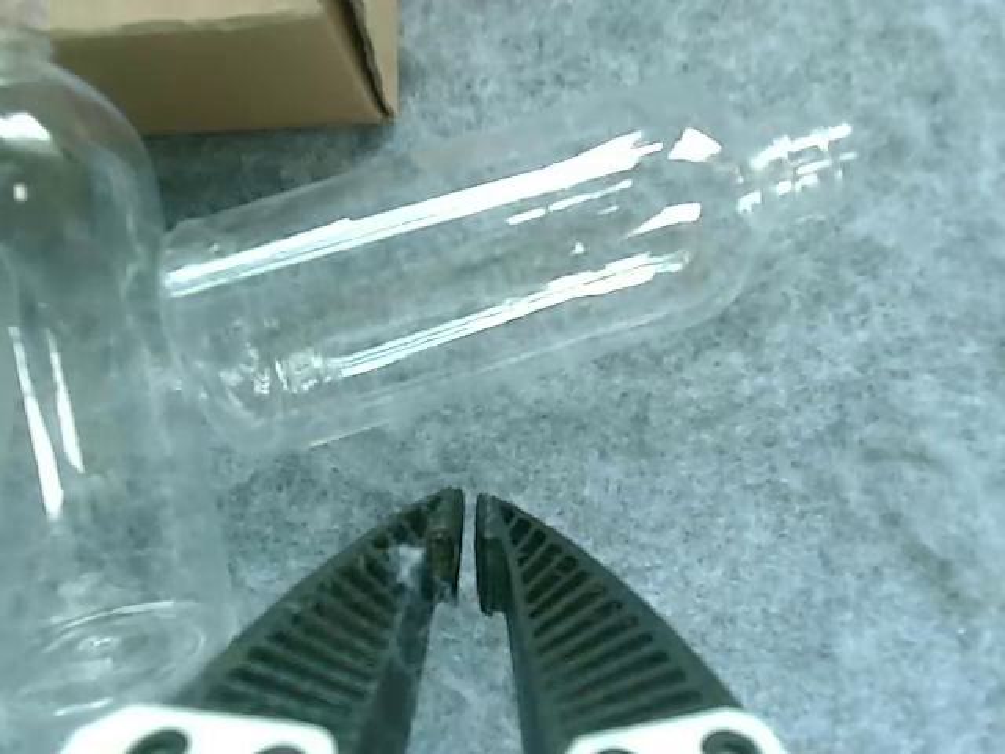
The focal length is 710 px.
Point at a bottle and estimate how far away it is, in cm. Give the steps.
Position in the image: (336, 305)
Opposite edges: (179, 356), (850, 144)
Apparent span = sqrt((850 - 179)^2 + (356 - 144)^2) = 704 px
Actual span: about 14.0 cm
Distance from the camera = focal length * actual span / apparent span = 710 * 14.0 / 704 = 14.1 cm
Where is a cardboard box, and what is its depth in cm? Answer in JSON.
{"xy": [182, 63], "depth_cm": 11.8}
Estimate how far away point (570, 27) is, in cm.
14.9
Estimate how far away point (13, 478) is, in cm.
14.1
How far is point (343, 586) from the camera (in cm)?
9.9
